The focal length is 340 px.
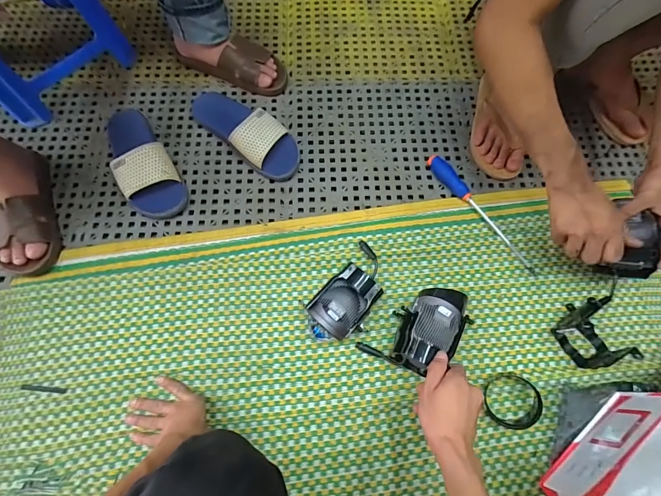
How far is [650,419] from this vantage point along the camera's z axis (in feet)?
1.56

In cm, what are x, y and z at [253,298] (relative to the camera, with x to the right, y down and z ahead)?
(-13.8, 9.1, 61.1)

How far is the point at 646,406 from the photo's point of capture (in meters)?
0.50

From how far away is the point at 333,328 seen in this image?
0.53 metres

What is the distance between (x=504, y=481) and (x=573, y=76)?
81.8 centimetres

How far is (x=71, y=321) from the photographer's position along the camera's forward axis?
0.58 m

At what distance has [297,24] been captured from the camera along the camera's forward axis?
0.83 m

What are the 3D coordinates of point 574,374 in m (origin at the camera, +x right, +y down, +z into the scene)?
(0.405, 0.210, 0.561)

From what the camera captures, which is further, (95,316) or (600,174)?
(600,174)

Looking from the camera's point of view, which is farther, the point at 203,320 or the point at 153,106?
the point at 153,106

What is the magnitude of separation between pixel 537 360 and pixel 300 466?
433 mm

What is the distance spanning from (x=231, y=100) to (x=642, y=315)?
2.992ft

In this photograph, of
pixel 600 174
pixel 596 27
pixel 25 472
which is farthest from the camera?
pixel 600 174

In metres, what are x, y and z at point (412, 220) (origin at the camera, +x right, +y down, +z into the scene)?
(0.162, -0.054, 0.666)

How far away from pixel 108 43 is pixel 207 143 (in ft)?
1.07

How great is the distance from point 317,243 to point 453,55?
0.58 metres

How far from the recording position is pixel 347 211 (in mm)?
674

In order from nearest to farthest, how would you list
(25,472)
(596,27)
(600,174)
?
(596,27) → (25,472) → (600,174)

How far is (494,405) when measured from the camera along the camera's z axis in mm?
559

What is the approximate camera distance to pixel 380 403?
1.816ft

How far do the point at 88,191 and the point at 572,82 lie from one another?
1048 millimetres

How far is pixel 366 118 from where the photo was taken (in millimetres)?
745
